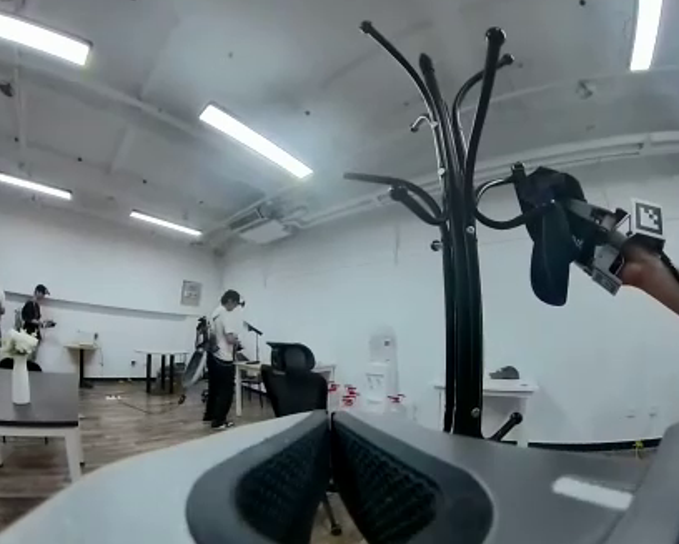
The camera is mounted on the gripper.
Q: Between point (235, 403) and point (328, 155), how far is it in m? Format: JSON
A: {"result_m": 3.92}
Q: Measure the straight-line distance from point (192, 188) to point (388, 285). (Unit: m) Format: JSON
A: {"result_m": 3.48}
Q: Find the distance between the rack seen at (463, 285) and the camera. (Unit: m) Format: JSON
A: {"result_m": 0.33}
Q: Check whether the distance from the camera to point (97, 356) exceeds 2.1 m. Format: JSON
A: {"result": true}
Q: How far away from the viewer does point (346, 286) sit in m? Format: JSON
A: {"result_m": 3.47}
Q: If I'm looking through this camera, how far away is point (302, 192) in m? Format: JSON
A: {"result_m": 3.79}
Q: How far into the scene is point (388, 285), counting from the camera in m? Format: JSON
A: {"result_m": 3.12}
